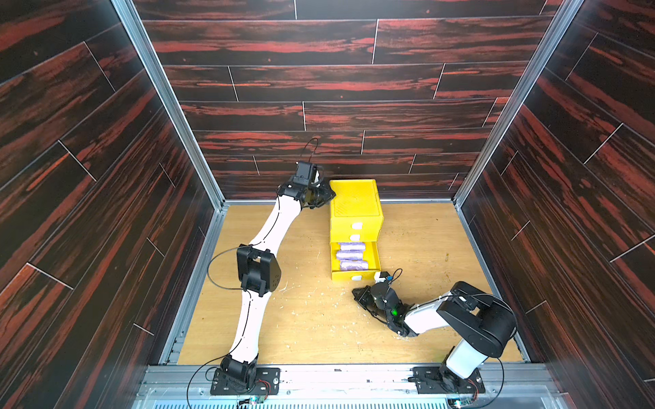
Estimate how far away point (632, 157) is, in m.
0.541
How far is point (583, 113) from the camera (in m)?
0.649
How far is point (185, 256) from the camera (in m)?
0.989
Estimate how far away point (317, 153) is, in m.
1.042
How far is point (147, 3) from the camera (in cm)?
68.3
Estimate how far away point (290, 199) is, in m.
0.689
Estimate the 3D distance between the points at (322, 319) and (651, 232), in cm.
83.3
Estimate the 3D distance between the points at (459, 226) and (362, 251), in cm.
48.5
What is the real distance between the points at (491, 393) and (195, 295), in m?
1.032
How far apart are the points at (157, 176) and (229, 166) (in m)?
0.329
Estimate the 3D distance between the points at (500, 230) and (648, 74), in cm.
55.3
